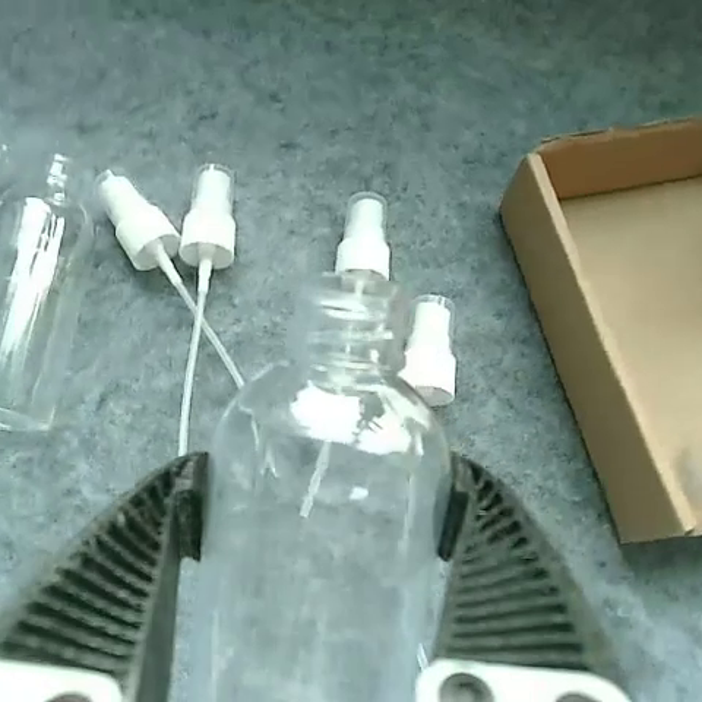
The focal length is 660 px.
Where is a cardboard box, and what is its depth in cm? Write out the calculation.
Pixel: (560, 293)
Endpoints: (621, 129), (621, 543)
Size in pixels = 543 - 129 = 414 px
True size ≈ 16.2 cm
Distance = focal length · true size / size in pixels = 660 · 16.2 / 414 = 25.8 cm
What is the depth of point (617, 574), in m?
0.244
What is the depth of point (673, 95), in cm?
32.2
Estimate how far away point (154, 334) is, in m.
0.273
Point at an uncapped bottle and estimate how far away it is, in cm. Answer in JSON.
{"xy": [318, 411], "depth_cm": 10.7}
